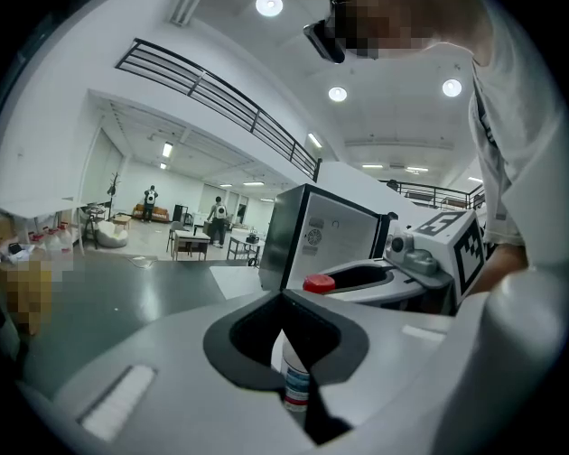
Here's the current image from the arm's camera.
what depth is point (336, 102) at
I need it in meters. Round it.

From where the picture was taken, point (336, 102) is about 3.75 meters away.

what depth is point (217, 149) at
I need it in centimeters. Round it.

From the viewpoint of this photo, point (217, 149) is 298 centimeters away.

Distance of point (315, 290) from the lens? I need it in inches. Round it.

In camera coordinates, point (315, 290) has a depth of 5 inches.

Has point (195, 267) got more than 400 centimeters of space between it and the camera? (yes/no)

No

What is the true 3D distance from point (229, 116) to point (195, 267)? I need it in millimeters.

The Euclidean distance from point (229, 116) to point (195, 267) measures 3109 millimeters.

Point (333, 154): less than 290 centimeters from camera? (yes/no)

No

